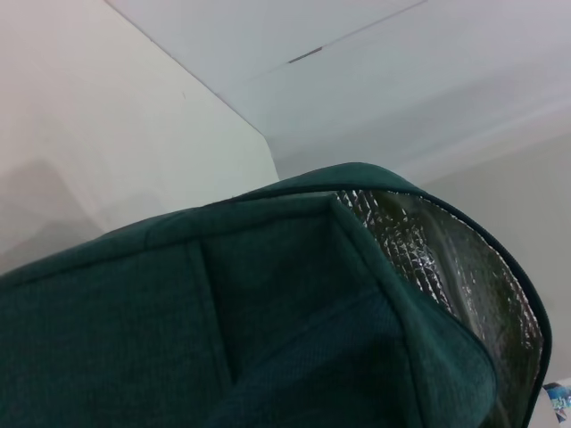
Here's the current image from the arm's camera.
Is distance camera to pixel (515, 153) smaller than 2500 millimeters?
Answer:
yes
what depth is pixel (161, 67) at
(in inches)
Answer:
approximately 21.6 inches
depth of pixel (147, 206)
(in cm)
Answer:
approximately 42.7 centimeters
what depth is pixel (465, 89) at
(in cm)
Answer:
approximately 90.4 centimeters
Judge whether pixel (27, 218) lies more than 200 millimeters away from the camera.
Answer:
yes
